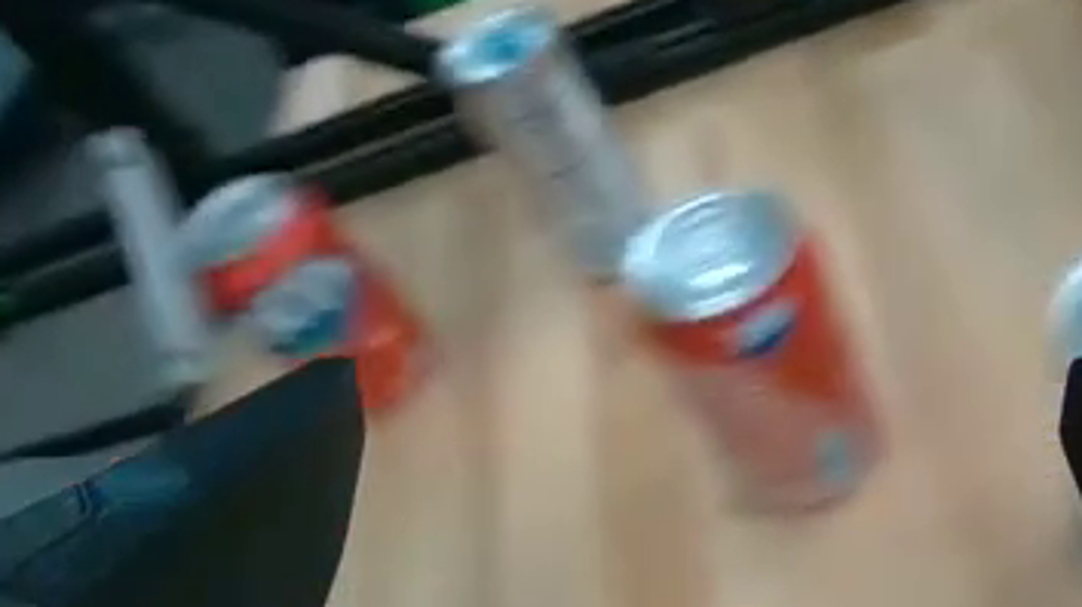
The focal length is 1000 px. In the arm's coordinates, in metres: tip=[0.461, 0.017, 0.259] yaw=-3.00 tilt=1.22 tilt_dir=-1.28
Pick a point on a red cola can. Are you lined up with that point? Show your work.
Red cola can: at (286, 274)
Going straight down, the gripper lands: below the picture
Error right in the picture ~ -0.233 m
Error up in the picture ~ 0.238 m
Picture right, in the arm's axes = (cos(yaw), sin(yaw)) = (cos(-3.00), sin(-3.00)) = (-0.990, -0.141)
Picture up, in the arm's axes = (-sin(yaw), cos(yaw)) = (0.141, -0.990)
Move = error right * picture right + error up * picture up = -0.233 * (-0.990, -0.141) + 0.238 * (0.141, -0.990) = (0.264, -0.203) m
New position = tip + move = (0.461, 0.017) + (0.264, -0.203) = (0.725, -0.186) m
Length of the move = sqrt(0.264**2 + (-0.203)**2) = 0.333 m
Lined up (within 0.02 m)? 0.333 >= 0.02, so no
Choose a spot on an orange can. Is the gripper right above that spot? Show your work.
Orange can: at (721, 262)
Going straight down, the gripper lands: below the picture
Error right in the picture ~ -0.036 m
Error up in the picture ~ 0.158 m
Picture right, in the arm's axes = (cos(yaw), sin(yaw)) = (cos(-3.00), sin(-3.00)) = (-0.990, -0.141)
Picture up, in the arm's axes = (-sin(yaw), cos(yaw)) = (0.141, -0.990)
Move = error right * picture right + error up * picture up = -0.036 * (-0.990, -0.141) + 0.158 * (0.141, -0.990) = (0.058, -0.151) m
New position = tip + move = (0.461, 0.017) + (0.058, -0.151) = (0.519, -0.134) m
Length of the move = sqrt(0.058**2 + (-0.151)**2) = 0.162 m
Lined up (within 0.02 m)? 0.162 >= 0.02, so no
